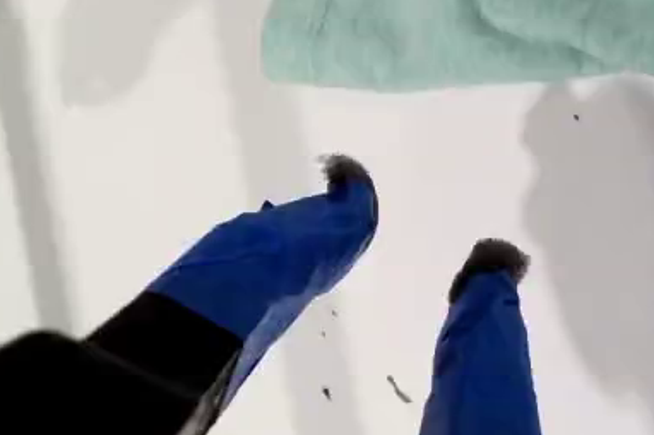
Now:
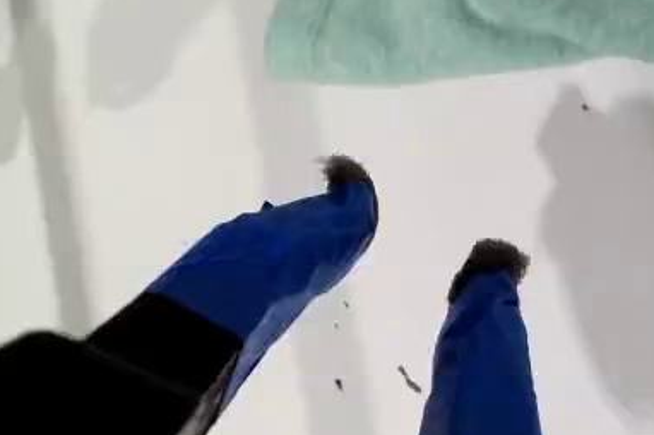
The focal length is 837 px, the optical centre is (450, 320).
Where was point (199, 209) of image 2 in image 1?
[179, 211]
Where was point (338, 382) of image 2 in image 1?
[325, 391]
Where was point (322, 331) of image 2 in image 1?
[307, 337]
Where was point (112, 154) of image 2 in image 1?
[88, 153]
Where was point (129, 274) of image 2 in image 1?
[108, 276]
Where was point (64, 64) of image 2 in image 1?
[36, 59]
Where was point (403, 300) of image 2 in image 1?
[390, 307]
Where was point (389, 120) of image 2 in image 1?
[374, 124]
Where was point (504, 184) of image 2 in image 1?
[492, 191]
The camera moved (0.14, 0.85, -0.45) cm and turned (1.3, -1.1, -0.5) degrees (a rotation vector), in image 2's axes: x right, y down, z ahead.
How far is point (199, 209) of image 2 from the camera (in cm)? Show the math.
Same point in image 1: (179, 211)
Lens distortion: small
Without the rotation = (179, 211) rotated by (-1.3, 1.1, 0.5) degrees = (198, 229)
Disparity in y = 229 − 209 = 20 px
Pixels from centre = 229 − 320 = -91 px
Depth = (focal length × move down − pixels from centre × move ahead) ÷ disparity = (837 × 0.85 − (-91) × (-0.45)) ÷ 20 = (711.45 − 40.95) ÷ 20 = 670.5 ÷ 20 = 33.5 cm
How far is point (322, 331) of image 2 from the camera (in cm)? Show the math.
Same point in image 1: (307, 337)
Lens distortion: small
Without the rotation = (307, 337) rotated by (-1.3, 1.1, 0.5) degrees = (323, 355)
Disparity in y = 355 − 331 = 24 px
Pixels from centre = 355 − 320 = 35 px
Depth = (focal length × move down − pixels from centre × move ahead) ÷ disparity = (837 × 0.85 − 35 × (-0.45)) ÷ 24 = (711.45 − (-15.75)) ÷ 24 = 727.2 ÷ 24 = 30.3 cm
